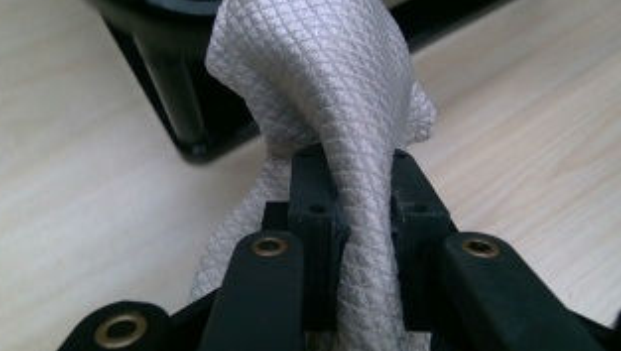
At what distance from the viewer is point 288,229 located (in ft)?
0.266

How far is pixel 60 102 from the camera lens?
0.227 meters

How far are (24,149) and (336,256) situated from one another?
202 mm

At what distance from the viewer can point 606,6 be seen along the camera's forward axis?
0.914ft

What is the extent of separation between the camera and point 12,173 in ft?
0.691

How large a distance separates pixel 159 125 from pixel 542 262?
20.6cm

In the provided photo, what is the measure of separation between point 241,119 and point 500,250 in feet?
0.546

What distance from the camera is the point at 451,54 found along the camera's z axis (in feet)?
0.841

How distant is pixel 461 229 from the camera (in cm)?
21.6

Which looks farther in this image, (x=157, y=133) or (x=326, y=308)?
(x=157, y=133)

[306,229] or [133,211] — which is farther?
[133,211]

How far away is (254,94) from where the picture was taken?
0.112m

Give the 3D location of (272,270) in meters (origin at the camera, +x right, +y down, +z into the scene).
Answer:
(-0.006, 0.015, 0.067)

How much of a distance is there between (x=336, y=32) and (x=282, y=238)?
0.045 m

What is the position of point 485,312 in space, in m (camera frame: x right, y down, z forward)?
(0.024, 0.019, 0.059)

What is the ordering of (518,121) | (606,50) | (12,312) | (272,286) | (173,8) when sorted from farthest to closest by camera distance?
(606,50)
(518,121)
(12,312)
(173,8)
(272,286)

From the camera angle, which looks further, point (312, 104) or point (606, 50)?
point (606, 50)

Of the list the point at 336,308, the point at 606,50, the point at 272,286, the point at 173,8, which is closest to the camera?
the point at 272,286

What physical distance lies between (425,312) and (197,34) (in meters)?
0.091

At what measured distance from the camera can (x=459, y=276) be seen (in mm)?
68

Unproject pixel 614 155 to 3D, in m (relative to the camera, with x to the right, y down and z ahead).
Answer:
(0.169, -0.011, 0.237)

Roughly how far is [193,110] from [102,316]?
135 mm

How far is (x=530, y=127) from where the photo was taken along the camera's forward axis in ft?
0.788
